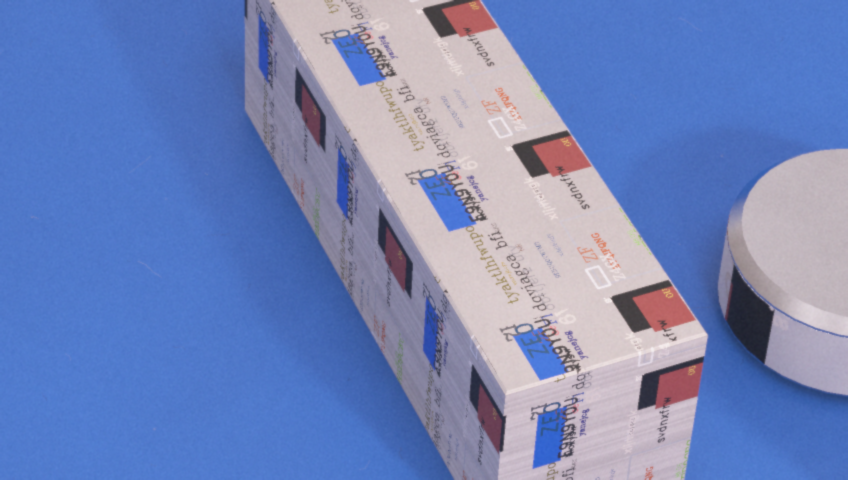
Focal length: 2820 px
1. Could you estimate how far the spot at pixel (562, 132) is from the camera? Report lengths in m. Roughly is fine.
roughly 0.87 m
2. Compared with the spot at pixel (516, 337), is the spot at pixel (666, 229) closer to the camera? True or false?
false
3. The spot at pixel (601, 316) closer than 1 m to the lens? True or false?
true
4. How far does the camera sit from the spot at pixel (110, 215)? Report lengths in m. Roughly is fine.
roughly 0.93 m
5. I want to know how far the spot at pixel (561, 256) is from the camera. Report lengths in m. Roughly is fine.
roughly 0.83 m
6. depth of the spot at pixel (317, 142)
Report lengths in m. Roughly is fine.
roughly 0.90 m
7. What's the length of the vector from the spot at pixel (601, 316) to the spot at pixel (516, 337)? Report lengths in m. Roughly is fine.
roughly 0.03 m
